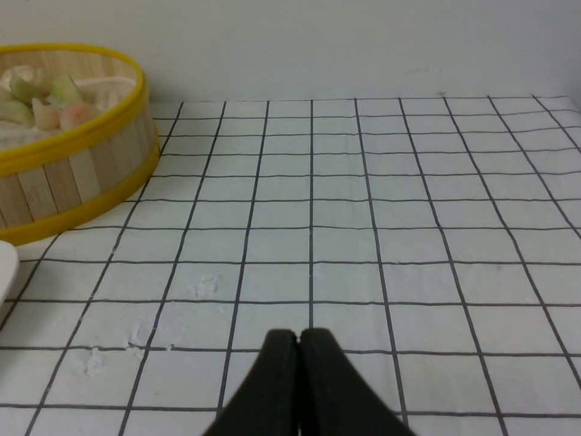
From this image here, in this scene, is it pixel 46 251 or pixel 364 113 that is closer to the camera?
pixel 46 251

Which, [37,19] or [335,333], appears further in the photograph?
[37,19]

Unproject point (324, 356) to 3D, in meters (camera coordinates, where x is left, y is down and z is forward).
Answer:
(-0.006, 0.025, 0.100)

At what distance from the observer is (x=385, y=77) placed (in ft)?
1.93

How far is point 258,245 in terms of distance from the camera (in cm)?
38.8

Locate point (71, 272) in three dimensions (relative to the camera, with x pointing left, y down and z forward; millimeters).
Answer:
(149, 37, 372)

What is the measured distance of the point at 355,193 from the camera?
1.445 feet

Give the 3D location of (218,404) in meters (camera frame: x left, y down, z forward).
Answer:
(0.037, 0.096, 0.280)

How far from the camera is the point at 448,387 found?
0.28m

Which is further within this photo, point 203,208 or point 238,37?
point 238,37

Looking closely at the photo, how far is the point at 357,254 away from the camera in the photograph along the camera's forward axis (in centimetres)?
37.6

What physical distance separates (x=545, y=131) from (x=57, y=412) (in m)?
0.46

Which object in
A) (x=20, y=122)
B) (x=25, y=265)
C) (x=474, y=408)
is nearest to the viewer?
(x=474, y=408)

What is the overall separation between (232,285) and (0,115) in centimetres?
30.3

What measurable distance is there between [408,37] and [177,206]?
0.988ft

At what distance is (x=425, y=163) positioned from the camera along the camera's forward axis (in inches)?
18.72

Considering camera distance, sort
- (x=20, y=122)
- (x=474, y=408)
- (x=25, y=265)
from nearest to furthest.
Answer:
(x=474, y=408), (x=25, y=265), (x=20, y=122)

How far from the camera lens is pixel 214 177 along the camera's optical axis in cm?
46.9

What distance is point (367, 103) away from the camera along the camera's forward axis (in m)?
0.58

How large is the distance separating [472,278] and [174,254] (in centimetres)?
20.0

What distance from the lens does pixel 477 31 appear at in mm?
558

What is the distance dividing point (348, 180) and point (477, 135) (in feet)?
0.47

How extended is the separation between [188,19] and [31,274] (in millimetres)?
311
